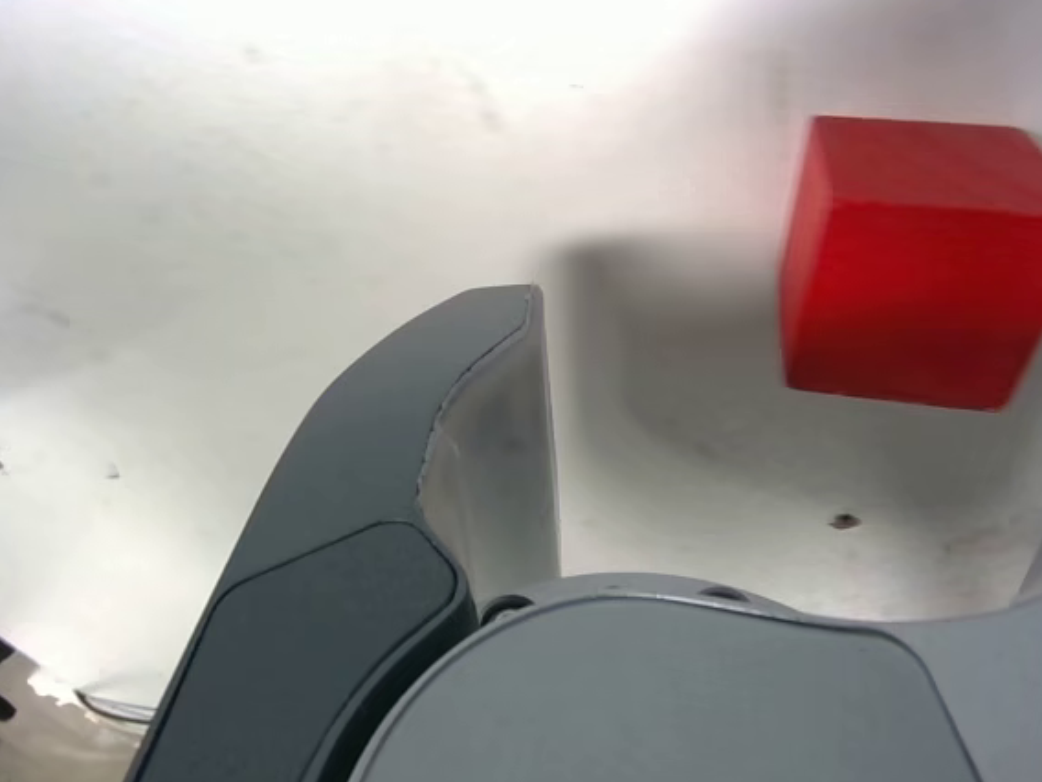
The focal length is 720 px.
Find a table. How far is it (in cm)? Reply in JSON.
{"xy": [228, 156], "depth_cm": 17.9}
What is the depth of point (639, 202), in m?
0.164
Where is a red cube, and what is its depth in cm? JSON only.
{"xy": [923, 257], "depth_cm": 11.8}
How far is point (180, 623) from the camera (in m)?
0.347
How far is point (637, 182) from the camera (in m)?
0.161
